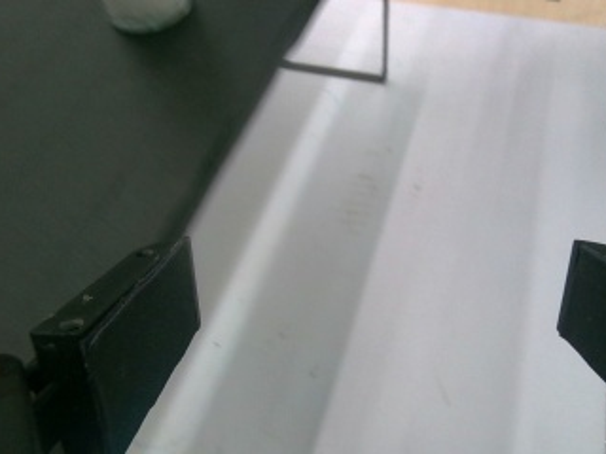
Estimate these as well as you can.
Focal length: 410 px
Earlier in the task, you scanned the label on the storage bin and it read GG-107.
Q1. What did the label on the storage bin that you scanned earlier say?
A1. The label on the storage bin read GG-107.

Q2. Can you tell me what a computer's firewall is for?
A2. Blocking unwanted network traffic

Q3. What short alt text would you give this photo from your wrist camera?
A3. Open black gripper over a pale surface

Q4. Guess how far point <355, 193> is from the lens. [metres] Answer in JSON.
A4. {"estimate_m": 0.413}

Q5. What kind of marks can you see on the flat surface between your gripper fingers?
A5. Faint scuffs and small specks

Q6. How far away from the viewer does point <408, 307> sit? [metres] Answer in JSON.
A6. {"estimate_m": 0.347}

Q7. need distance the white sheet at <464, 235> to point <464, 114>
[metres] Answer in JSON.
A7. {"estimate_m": 0.157}

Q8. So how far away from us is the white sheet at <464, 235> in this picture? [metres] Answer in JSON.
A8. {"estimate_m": 0.371}

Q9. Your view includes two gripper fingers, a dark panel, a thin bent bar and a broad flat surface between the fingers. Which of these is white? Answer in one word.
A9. Surface

